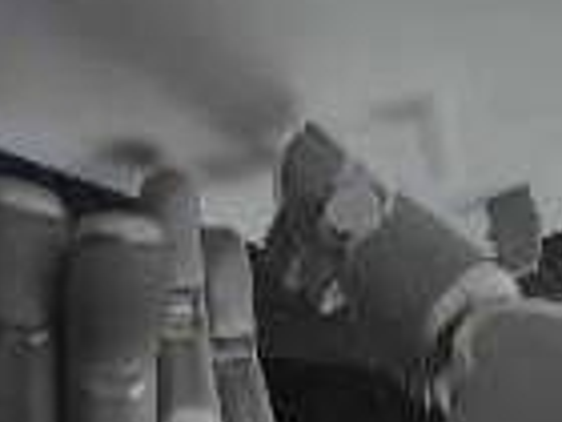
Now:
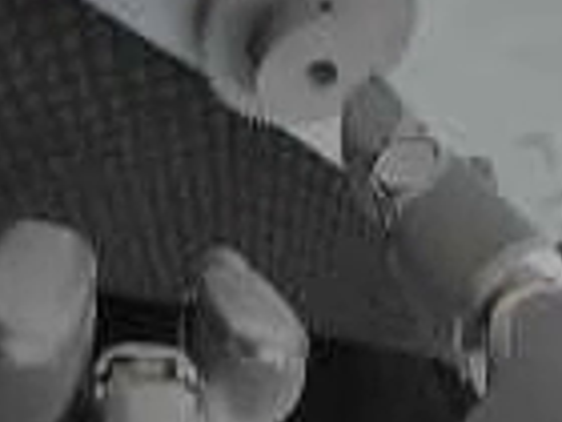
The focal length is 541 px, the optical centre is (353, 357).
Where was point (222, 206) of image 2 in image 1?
out of view
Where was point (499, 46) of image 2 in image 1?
out of view
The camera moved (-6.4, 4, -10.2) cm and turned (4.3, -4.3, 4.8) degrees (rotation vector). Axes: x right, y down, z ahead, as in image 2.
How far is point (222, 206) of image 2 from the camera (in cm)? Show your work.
Match in image 1: out of view, so can't triangulate
Depth ≈ 22.2 cm
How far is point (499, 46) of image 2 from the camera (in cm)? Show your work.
Match in image 1: out of view, so can't triangulate
Depth ≈ 17.6 cm
